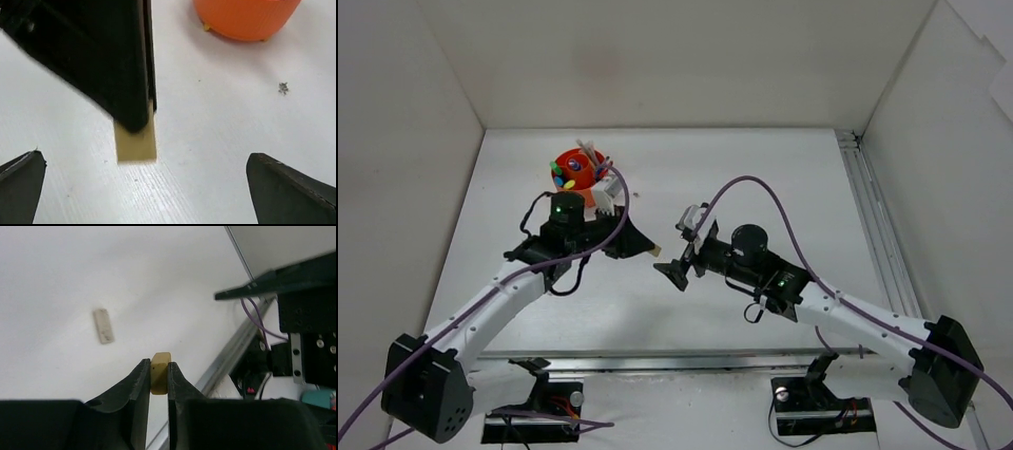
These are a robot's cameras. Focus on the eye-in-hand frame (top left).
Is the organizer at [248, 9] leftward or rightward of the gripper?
right
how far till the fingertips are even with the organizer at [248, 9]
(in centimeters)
29.9 cm along the approach axis.
